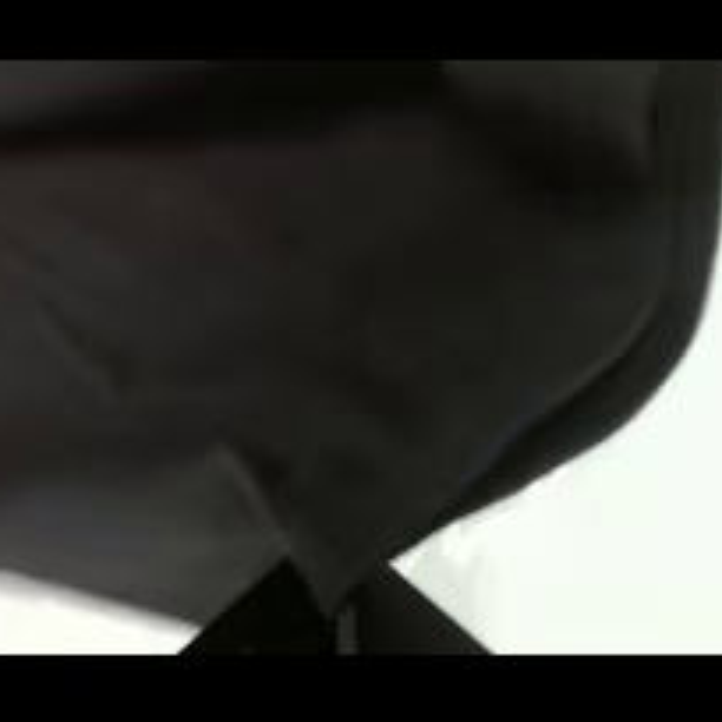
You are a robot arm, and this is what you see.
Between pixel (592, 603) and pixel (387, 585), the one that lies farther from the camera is pixel (592, 603).
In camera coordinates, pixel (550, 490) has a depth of 235 mm.
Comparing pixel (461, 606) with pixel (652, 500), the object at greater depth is pixel (461, 606).
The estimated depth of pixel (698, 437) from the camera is 206 mm.
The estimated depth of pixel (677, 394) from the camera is 204 mm.
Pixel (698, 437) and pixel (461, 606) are 105 mm apart.
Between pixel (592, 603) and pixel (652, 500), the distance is 45 mm.
